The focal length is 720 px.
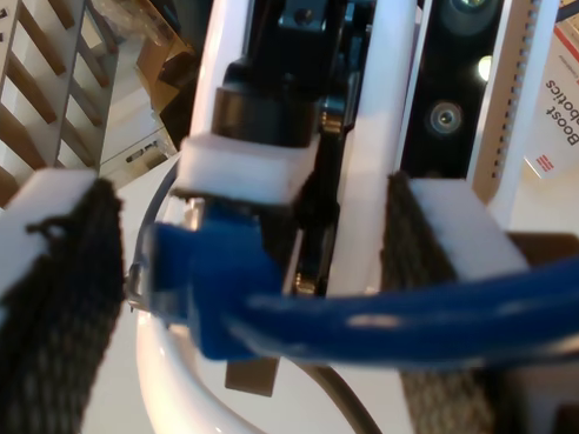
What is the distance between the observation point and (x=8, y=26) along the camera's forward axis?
2.766 m

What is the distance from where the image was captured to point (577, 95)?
4.479 feet

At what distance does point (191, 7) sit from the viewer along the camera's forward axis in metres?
2.072

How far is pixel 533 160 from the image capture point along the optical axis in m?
1.358

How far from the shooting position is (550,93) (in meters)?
1.369

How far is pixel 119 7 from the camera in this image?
2.867m

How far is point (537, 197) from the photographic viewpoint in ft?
4.503
